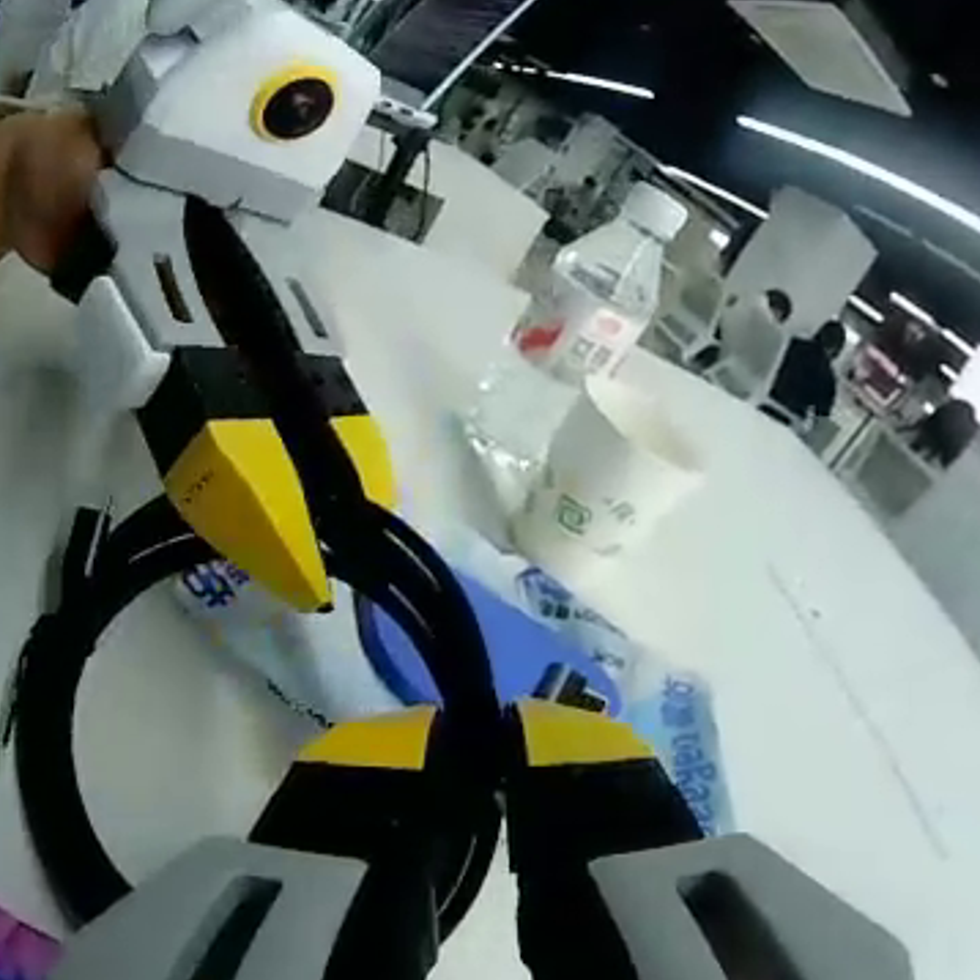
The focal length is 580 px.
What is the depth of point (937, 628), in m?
0.60
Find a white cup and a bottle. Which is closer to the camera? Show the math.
White cup: pixel (622, 466), depth ~ 23.7 cm
Bottle: pixel (581, 327), depth ~ 28.7 cm
Compare the depths: 23.7 < 28.7
Closer: white cup
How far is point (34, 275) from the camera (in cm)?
24.7
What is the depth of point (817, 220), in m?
4.13
